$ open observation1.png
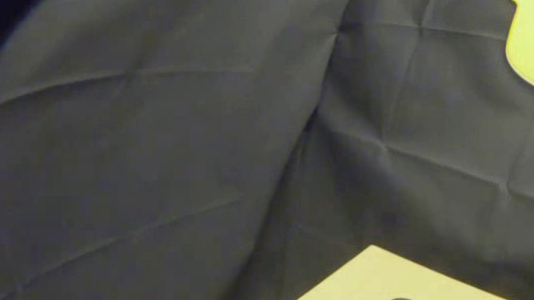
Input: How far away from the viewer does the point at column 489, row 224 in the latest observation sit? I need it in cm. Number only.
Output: 56.5
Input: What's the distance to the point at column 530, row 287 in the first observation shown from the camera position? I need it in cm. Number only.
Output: 46.8
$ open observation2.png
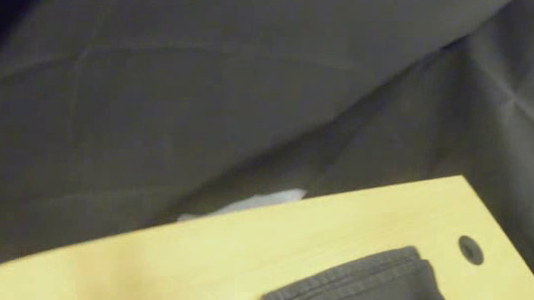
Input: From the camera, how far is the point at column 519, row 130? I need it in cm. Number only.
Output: 60.5
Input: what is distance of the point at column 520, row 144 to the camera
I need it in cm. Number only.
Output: 60.2
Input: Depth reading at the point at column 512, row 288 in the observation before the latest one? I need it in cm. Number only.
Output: 50.5
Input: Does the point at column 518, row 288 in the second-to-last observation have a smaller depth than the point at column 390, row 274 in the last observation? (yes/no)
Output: no
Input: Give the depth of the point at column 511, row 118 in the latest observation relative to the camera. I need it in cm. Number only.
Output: 62.7
